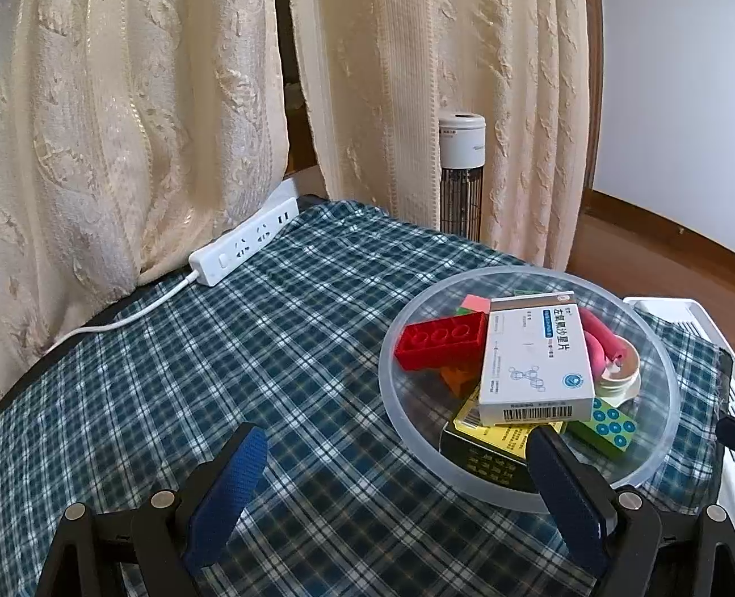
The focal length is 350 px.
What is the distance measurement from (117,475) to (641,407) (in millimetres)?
428

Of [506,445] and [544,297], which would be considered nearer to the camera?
[506,445]

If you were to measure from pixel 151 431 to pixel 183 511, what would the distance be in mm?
239

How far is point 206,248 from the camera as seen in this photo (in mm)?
407

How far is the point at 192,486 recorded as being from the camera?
0.07 meters

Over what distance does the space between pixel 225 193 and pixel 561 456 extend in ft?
1.35

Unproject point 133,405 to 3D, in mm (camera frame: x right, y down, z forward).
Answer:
(-230, 96, 271)

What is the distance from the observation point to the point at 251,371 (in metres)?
0.29

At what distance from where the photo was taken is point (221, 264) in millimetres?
418

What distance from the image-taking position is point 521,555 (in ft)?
0.46

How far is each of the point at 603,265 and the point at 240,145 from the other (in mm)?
1858

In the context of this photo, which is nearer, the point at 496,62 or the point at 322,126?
the point at 322,126

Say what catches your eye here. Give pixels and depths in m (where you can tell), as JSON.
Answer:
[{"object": "red brick", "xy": [439, 341], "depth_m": 0.234}, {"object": "blue plaid cloth", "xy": [309, 374], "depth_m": 0.275}, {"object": "white medicine box", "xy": [536, 364], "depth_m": 0.174}, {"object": "clear plastic bowl", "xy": [660, 454]}, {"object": "green dotted block", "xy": [609, 427], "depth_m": 0.177}, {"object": "white power strip", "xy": [246, 244], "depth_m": 0.447}]

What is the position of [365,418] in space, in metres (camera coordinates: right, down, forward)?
(-0.002, 0.084, 0.237)

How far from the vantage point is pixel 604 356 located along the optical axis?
0.20 meters

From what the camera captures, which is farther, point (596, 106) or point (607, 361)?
point (596, 106)

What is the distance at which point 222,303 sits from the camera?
38.1cm

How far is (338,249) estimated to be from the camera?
1.434 ft
